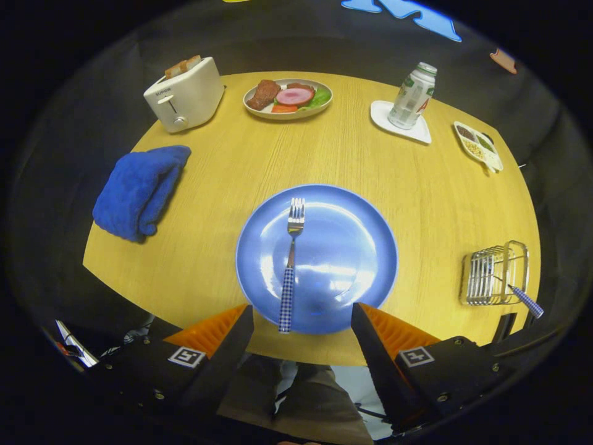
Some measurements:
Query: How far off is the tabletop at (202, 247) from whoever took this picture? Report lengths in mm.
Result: 275mm
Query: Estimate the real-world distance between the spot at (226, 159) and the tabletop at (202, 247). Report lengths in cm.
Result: 18.2cm
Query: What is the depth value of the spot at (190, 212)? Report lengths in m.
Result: 0.298m
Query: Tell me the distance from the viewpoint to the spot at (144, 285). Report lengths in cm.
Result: 25.4cm
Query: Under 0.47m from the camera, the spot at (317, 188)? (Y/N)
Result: Y
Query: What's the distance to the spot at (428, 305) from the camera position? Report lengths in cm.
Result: 22.6cm
